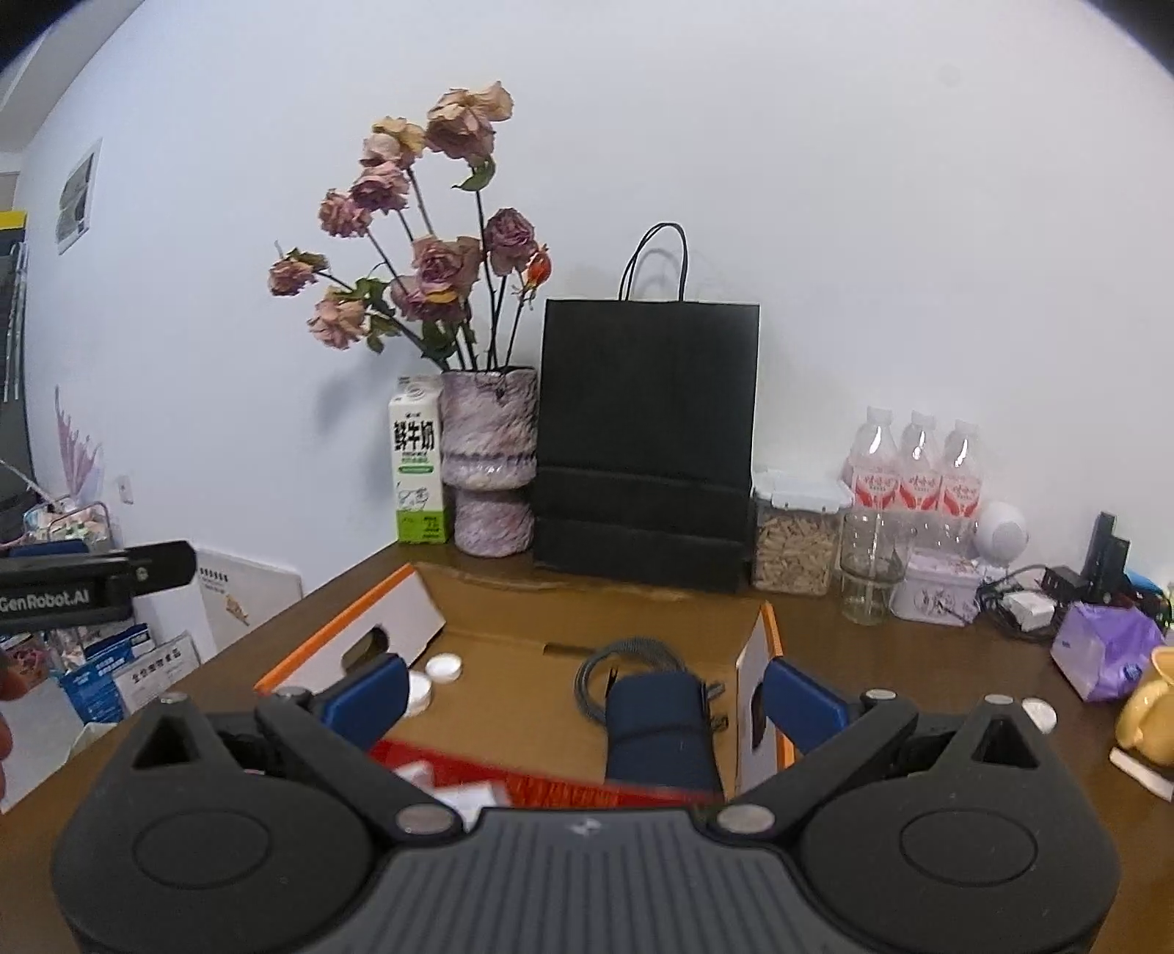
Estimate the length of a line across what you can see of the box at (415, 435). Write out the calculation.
Real size ≈ 23.4 cm
Edges: (413, 377), (421, 542)
Apparent size = √((421 - 413)² + (542 - 377)²) = 165 px
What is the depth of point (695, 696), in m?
0.36
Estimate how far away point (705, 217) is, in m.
0.60
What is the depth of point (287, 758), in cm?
7.0
